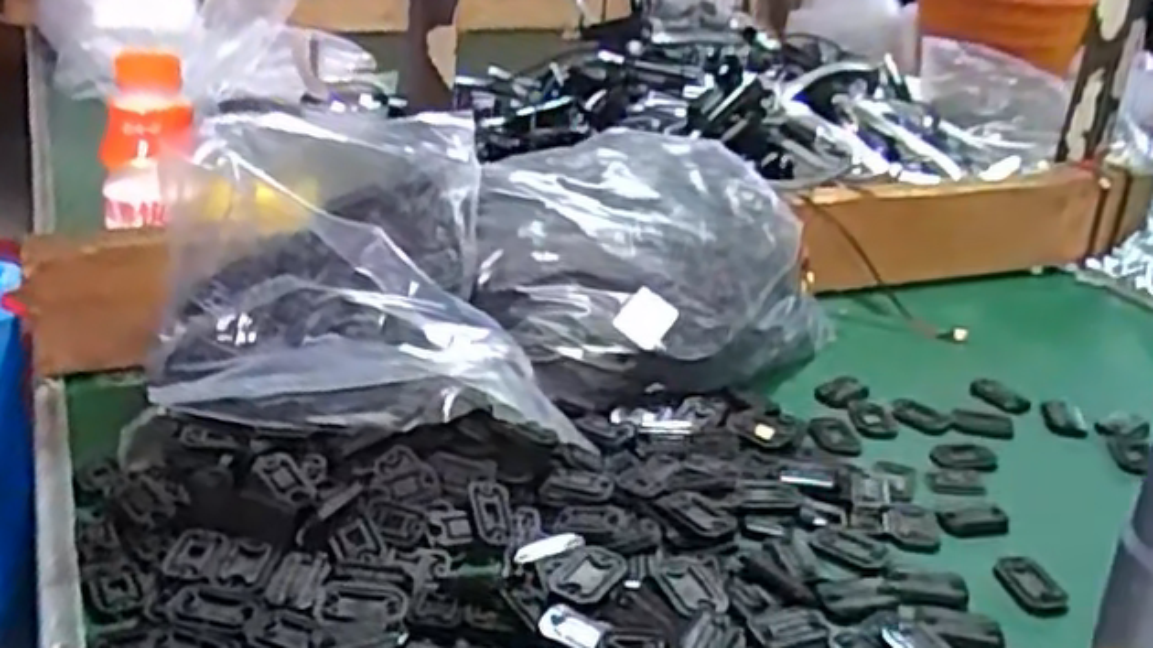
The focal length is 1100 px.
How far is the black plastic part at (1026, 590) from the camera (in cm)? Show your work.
Edge pixels: (1002, 556), (1059, 615)
True size ≈ 4.4 cm
Size in the image = √((1059 − 1002)² + (615 − 556)²) = 82 px
Depth = focal length × true size / size in the image = 1100 × 4.4 / 82 = 59.0 cm
